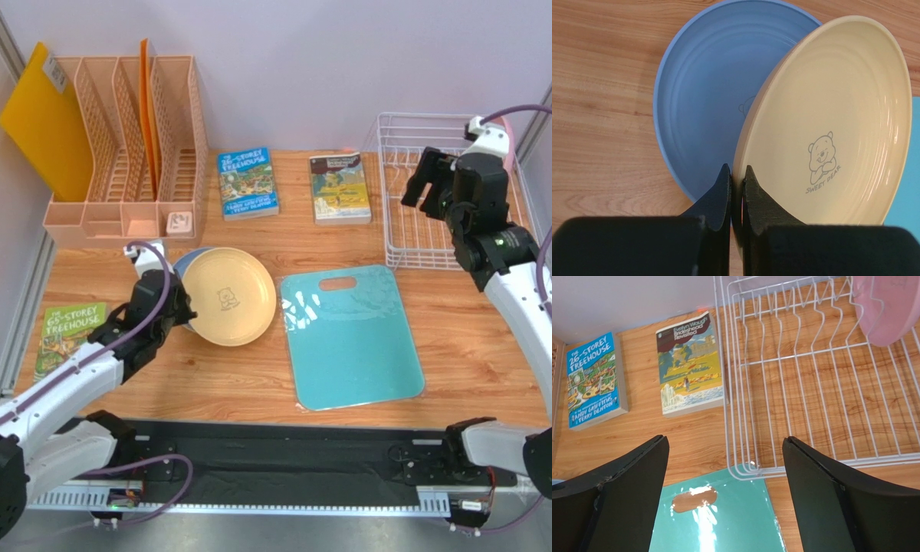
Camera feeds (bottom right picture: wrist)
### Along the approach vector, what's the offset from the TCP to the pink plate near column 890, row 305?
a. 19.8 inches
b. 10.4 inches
b. 10.4 inches

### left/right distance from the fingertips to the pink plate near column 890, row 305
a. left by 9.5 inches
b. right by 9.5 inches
b. right by 9.5 inches

